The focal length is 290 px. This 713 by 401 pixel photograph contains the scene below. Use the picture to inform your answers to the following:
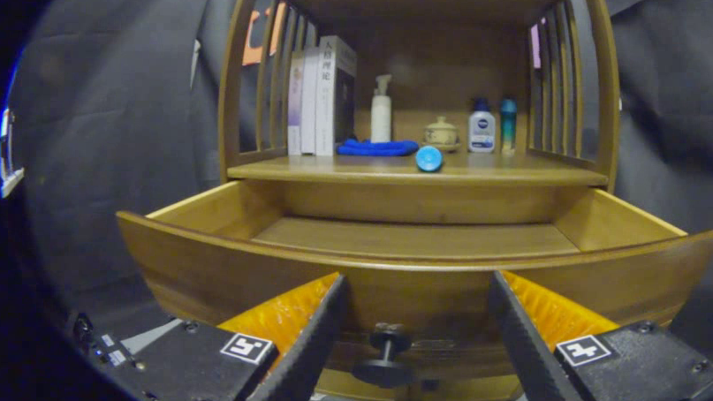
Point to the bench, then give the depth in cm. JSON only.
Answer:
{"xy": [347, 170], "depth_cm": 36.3}

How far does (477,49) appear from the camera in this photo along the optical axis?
1.797 ft

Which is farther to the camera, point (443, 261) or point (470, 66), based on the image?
point (470, 66)

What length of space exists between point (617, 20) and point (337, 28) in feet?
3.164

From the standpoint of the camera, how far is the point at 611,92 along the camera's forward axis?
0.223m

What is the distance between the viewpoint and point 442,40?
1.841 ft

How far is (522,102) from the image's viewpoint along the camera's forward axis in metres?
0.555

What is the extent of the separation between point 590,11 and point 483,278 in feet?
1.479

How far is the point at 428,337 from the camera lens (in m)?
0.157

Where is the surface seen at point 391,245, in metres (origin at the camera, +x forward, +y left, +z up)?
(0.396, -0.048, -0.072)

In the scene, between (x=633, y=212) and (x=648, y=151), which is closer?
(x=633, y=212)

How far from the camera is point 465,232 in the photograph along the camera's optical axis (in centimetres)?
40.9

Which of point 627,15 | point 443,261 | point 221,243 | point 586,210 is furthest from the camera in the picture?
point 627,15

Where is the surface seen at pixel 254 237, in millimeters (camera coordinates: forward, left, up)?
(418, 159, -67)

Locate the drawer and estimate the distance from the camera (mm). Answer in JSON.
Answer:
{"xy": [418, 261], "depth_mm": 145}

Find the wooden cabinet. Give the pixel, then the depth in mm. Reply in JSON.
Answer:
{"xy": [418, 67], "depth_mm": 594}

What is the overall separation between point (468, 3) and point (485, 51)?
16.4cm

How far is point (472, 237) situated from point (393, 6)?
559mm

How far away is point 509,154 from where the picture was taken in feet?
1.820

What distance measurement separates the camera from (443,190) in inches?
16.49
